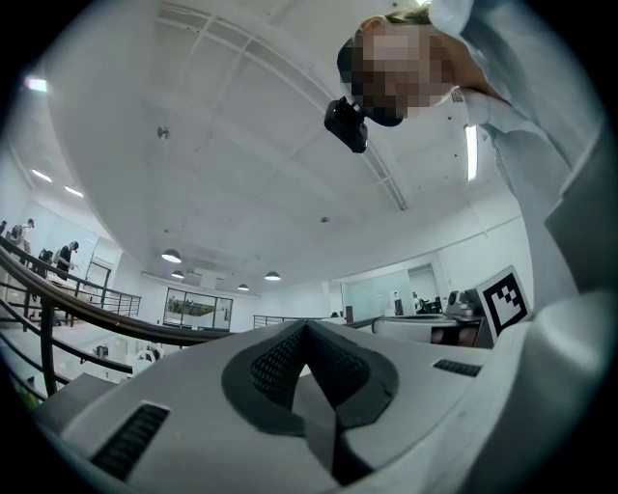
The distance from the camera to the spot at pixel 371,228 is 152 in.
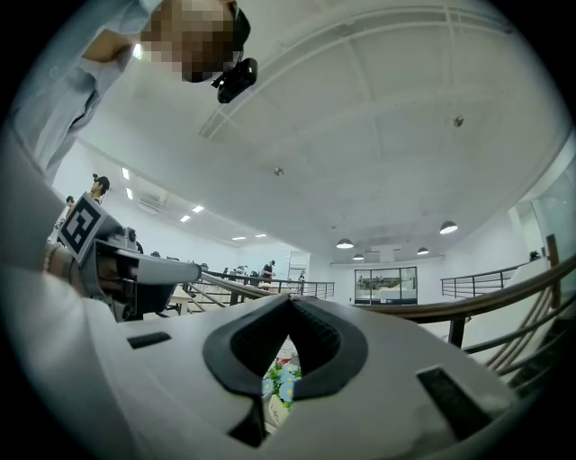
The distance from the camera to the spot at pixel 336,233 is 242 in.
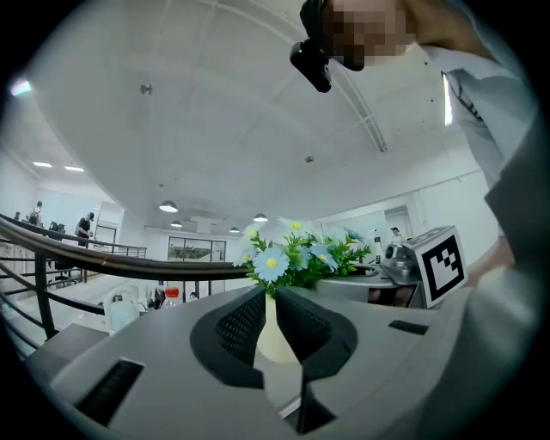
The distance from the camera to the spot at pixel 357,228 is 189 in.
